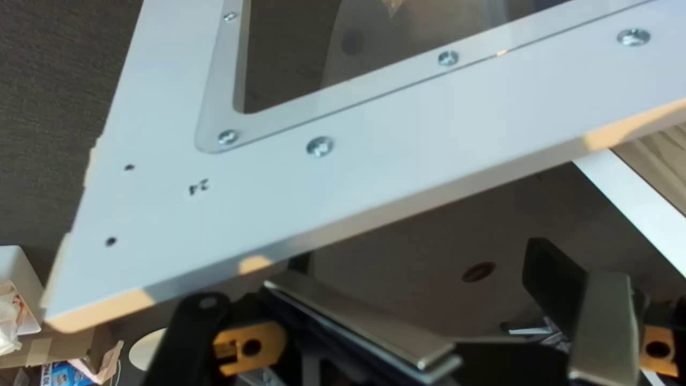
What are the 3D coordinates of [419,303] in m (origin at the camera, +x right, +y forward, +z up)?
(0.512, 2.704, -0.747)

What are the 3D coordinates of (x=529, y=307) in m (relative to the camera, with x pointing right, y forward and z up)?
(1.508, 3.217, -0.924)

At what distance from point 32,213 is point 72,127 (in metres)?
0.43

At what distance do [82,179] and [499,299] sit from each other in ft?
9.08

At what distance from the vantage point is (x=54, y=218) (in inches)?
57.23

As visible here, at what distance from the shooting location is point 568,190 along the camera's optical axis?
2129 mm

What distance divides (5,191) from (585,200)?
8.801 feet

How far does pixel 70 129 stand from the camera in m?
1.23

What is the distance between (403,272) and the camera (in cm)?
235.7

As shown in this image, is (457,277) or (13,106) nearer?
(13,106)

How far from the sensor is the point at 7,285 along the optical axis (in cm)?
142.3

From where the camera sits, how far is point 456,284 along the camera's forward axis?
8.648 feet

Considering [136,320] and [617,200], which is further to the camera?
[136,320]

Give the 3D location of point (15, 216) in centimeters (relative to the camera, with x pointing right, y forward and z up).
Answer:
(-117.8, 140.7, -7.6)

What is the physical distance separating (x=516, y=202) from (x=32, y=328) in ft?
7.53

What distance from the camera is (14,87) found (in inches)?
43.45

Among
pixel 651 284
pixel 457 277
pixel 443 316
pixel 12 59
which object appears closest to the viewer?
pixel 12 59

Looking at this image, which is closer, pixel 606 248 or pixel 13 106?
pixel 13 106

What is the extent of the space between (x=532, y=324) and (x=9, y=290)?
344.4 cm

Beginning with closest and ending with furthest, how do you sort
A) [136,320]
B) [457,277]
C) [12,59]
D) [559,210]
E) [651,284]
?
1. [12,59]
2. [136,320]
3. [559,210]
4. [457,277]
5. [651,284]

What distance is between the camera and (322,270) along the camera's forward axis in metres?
2.14

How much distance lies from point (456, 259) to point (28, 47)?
7.127 ft

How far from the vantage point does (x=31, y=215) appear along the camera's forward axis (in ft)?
4.66
